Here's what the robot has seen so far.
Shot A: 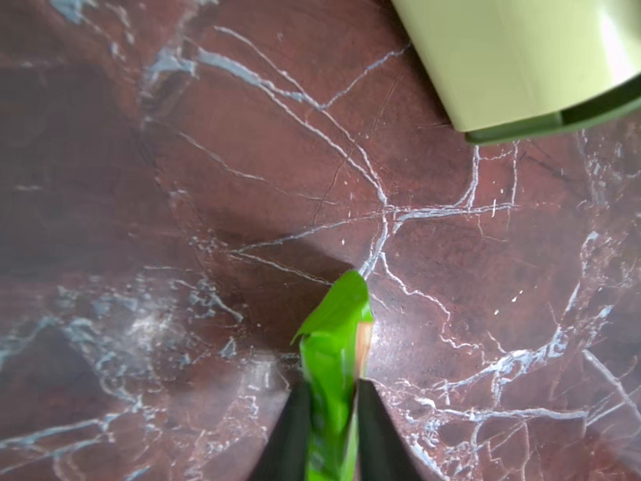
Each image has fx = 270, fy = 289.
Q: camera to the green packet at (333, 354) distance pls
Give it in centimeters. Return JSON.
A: {"answer_cm": 8.2}
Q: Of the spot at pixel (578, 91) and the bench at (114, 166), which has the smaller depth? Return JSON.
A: {"answer": "spot at pixel (578, 91)"}
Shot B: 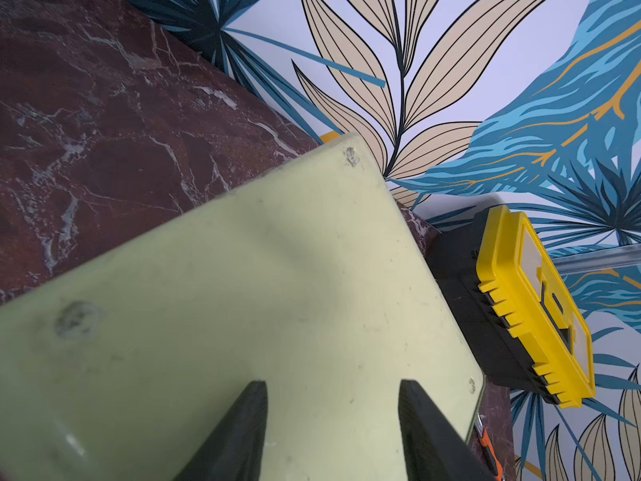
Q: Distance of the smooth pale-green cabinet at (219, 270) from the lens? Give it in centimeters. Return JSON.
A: {"answer_cm": 9.9}
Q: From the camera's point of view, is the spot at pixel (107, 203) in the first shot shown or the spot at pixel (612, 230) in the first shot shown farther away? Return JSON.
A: {"answer": "spot at pixel (612, 230) in the first shot shown"}
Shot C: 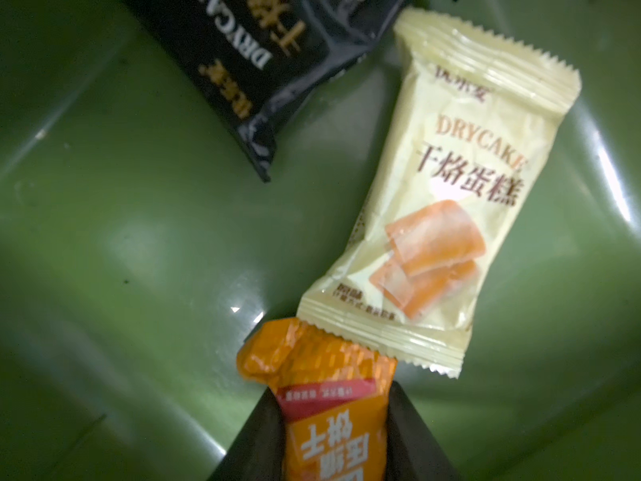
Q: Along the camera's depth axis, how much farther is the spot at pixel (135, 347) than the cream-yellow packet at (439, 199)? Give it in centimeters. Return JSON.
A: {"answer_cm": 3.5}
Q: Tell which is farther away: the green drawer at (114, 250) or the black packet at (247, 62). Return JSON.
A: {"answer": "green drawer"}
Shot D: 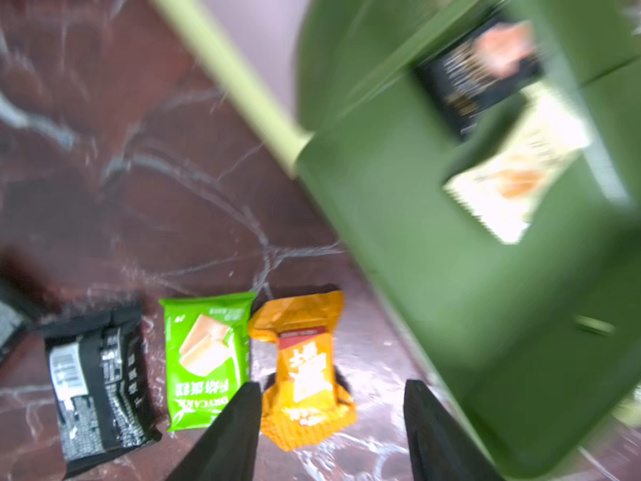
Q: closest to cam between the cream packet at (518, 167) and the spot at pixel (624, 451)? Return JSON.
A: {"answer": "cream packet at (518, 167)"}
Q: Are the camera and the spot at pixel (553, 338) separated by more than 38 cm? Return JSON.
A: {"answer": false}
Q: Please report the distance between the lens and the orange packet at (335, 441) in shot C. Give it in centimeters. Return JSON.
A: {"answer_cm": 7.3}
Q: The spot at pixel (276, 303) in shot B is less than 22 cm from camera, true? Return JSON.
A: {"answer": true}
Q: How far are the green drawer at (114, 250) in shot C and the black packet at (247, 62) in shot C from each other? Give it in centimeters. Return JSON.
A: {"answer_cm": 7.5}
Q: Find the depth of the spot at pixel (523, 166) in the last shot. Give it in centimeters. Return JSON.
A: {"answer_cm": 16.3}
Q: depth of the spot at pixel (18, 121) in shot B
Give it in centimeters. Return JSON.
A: {"answer_cm": 26.0}
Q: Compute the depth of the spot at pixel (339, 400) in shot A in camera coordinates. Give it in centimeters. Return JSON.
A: {"answer_cm": 8.4}
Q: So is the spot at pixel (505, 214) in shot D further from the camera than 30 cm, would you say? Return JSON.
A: {"answer": false}
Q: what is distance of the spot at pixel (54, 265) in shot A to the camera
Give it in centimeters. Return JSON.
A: {"answer_cm": 9.6}
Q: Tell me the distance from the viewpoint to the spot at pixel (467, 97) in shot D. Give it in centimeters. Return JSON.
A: {"answer_cm": 15.9}
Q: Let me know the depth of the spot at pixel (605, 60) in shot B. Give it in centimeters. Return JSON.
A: {"answer_cm": 29.9}
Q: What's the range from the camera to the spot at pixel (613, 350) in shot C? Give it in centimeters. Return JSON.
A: {"answer_cm": 9.3}
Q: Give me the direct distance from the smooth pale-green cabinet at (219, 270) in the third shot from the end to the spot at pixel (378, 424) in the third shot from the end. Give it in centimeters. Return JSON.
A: {"answer_cm": 10.0}
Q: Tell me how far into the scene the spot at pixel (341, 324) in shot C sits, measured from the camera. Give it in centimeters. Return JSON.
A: {"answer_cm": 7.7}
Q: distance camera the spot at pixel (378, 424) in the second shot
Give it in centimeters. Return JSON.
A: {"answer_cm": 12.7}
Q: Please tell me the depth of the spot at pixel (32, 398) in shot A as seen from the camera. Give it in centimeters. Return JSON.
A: {"answer_cm": 10.0}
